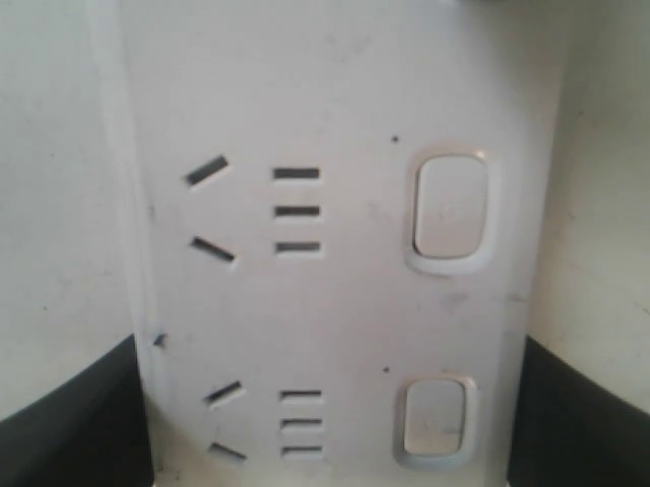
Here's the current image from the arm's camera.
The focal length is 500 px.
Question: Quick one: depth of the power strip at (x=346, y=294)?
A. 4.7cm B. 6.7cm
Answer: B.

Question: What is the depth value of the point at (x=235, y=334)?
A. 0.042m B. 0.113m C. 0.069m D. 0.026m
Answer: C.

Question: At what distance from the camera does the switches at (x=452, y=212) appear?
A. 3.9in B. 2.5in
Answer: B.

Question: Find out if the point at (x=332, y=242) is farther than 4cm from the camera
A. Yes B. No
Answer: A.

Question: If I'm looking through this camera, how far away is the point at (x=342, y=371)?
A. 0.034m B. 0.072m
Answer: B.

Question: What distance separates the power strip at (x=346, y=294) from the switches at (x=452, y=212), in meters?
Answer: 0.018m

